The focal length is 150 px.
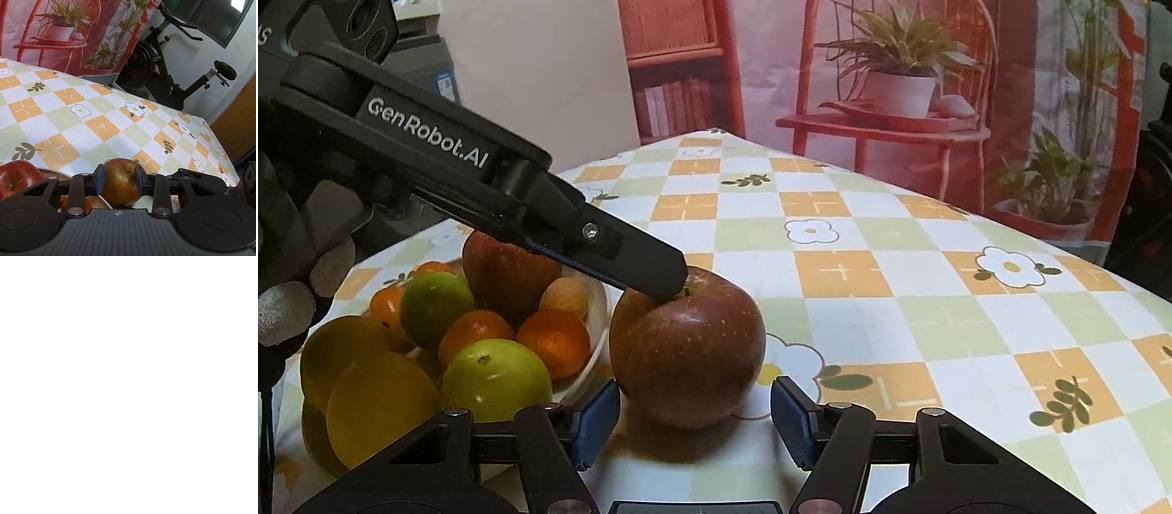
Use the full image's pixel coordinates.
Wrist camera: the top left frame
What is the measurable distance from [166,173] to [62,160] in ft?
0.632

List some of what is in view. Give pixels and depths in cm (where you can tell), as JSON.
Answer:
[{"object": "exercise bike", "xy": [163, 74]}, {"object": "tablecloth", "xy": [82, 122], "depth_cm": 26.8}, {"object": "apple", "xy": [119, 183], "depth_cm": 15.6}]

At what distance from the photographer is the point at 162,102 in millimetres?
1290

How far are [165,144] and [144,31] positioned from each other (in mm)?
1223

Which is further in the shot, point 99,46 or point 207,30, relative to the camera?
point 207,30

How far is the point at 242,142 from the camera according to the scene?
72.5 centimetres

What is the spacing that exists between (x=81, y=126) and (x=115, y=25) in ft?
2.852

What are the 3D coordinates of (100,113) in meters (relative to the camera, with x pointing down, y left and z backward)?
(-0.031, 0.058, -0.312)

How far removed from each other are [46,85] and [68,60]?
22.69 inches

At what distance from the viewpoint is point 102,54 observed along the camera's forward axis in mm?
938

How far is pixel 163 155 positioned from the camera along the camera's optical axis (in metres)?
0.312

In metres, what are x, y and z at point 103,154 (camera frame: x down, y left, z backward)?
(0.044, 0.041, -0.239)

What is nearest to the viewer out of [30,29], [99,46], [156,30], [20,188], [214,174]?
[20,188]

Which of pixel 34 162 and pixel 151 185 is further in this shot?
pixel 34 162

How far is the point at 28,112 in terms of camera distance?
0.719 ft

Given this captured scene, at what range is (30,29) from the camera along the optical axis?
16.93 inches

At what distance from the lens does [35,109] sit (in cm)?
23.1

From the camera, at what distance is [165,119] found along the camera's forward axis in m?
0.433
